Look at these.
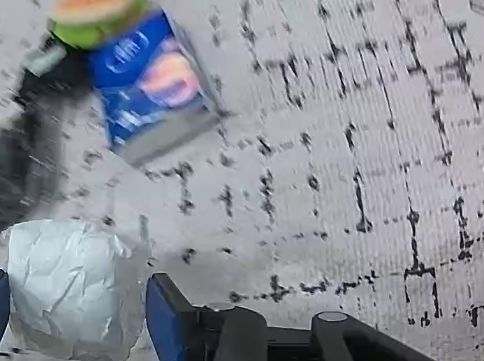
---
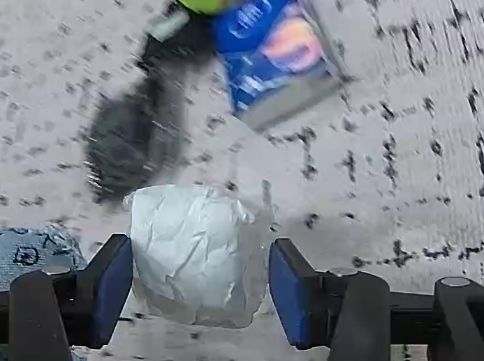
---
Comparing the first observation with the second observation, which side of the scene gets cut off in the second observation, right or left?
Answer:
right
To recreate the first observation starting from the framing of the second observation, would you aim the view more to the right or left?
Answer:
right
